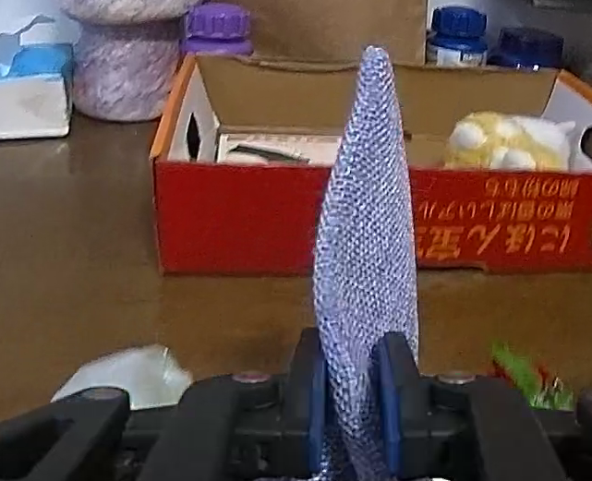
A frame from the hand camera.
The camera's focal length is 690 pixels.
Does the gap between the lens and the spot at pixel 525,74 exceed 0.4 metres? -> Yes
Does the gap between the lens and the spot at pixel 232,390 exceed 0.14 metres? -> No
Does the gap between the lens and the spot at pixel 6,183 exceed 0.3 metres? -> Yes
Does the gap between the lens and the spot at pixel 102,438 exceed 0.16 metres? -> No
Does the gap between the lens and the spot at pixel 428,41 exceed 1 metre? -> No
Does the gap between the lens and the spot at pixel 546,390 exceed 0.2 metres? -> Yes
